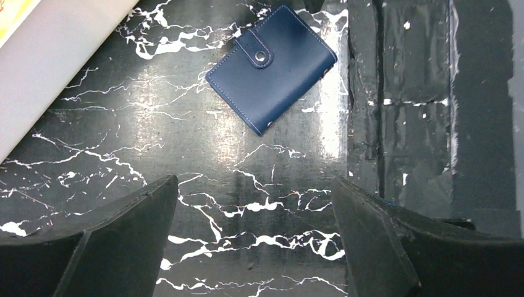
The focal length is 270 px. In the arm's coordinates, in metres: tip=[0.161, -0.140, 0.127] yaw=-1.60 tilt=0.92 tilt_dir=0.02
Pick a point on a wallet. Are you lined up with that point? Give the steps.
Wallet: at (278, 59)
Going straight down, the gripper lands at: (261, 174)
Error right in the image: about 0.017 m
Error up in the image: about 0.108 m
Image right, in the arm's axes = (cos(yaw), sin(yaw)) = (cos(-1.60), sin(-1.60)) = (-0.029, -1.000)
Image up, in the arm's axes = (-sin(yaw), cos(yaw)) = (1.000, -0.029)
Move = error right * image right + error up * image up = 0.017 * (-0.029, -1.000) + 0.108 * (1.000, -0.029) = (0.108, -0.020) m
Target = tip + move = (0.161, -0.140) + (0.108, -0.020) = (0.269, -0.160) m
Distance to move = sqrt(0.108^2 + (-0.020)^2) = 0.110 m
Lined up (within 0.02 m)? 0.110 >= 0.02, so no
